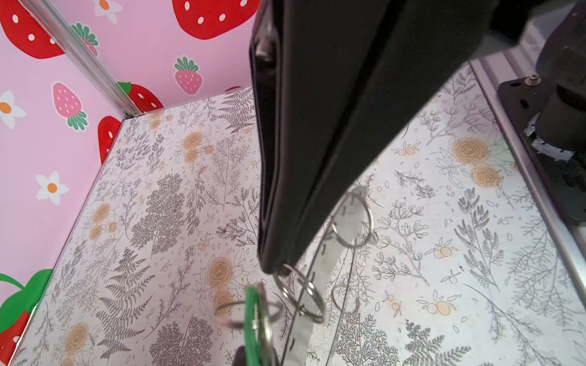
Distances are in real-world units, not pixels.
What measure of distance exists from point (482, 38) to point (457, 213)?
32.3 cm

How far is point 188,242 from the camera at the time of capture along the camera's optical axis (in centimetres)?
41.2

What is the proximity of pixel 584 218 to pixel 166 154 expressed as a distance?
596 mm

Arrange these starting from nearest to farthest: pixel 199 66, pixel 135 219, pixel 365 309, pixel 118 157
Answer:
1. pixel 365 309
2. pixel 135 219
3. pixel 118 157
4. pixel 199 66

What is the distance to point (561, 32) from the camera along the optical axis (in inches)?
11.12

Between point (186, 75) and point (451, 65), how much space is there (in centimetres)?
68.4

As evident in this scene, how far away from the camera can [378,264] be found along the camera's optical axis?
33.3 centimetres

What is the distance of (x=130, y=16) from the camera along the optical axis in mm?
546

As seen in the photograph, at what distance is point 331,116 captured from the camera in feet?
0.23

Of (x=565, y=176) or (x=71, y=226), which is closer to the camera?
(x=565, y=176)

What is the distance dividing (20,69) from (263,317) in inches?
26.90

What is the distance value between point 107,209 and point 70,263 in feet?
0.35

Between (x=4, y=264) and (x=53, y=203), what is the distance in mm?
130

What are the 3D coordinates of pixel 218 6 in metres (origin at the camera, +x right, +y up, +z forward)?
(-0.146, 0.313, 0.537)

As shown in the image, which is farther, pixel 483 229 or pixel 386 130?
pixel 483 229

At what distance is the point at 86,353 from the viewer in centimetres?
34.7

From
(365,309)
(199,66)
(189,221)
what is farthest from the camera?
(199,66)

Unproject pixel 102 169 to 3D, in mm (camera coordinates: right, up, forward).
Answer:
(-434, 30, 585)

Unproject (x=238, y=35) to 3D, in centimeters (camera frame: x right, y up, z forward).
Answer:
(-11.7, 28.0, 58.0)

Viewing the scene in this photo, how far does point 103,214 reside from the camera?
495 millimetres

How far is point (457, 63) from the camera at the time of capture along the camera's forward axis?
68mm

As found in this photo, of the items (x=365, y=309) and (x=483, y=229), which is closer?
(x=365, y=309)

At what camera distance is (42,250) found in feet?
1.51
